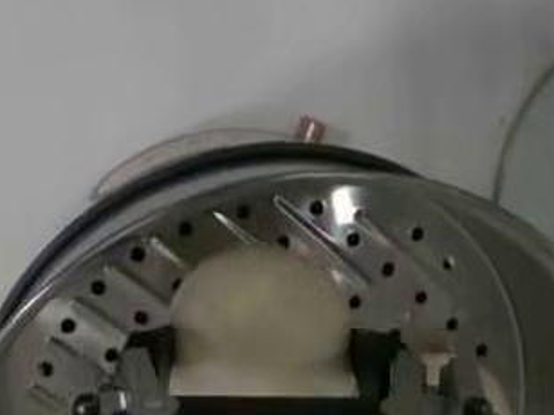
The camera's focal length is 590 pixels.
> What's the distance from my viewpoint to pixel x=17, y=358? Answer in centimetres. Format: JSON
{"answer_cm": 26.7}
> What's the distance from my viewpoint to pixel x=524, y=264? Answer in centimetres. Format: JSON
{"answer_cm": 28.8}
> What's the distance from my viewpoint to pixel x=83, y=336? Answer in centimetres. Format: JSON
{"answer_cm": 27.4}
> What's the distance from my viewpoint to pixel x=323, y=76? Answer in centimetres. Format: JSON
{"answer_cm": 42.0}
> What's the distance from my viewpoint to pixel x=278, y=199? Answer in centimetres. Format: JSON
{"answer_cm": 28.5}
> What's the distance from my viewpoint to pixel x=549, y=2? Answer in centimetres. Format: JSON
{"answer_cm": 45.1}
